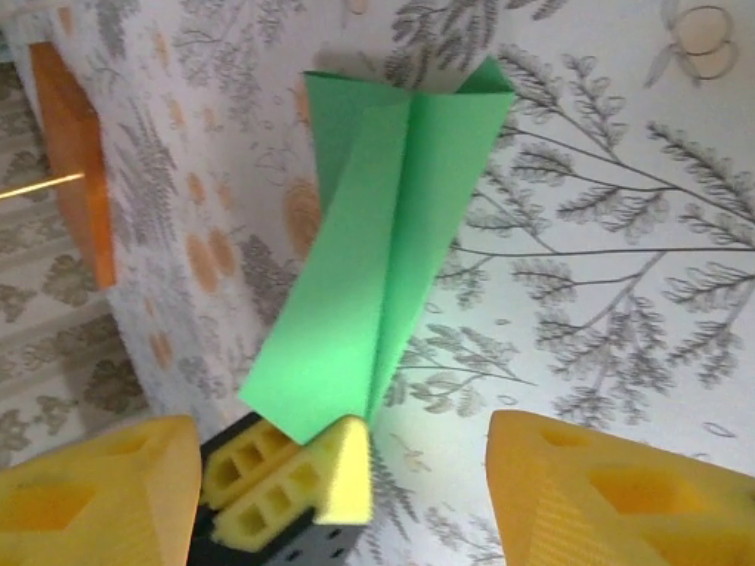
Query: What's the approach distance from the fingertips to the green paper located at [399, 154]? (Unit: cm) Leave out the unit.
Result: 7.9
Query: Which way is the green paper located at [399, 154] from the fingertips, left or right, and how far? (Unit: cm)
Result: 1.6 right
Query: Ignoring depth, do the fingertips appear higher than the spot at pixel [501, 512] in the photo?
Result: yes
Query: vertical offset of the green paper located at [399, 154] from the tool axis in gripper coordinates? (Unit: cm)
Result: 2.2 up
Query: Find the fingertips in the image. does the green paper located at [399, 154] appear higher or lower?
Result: higher
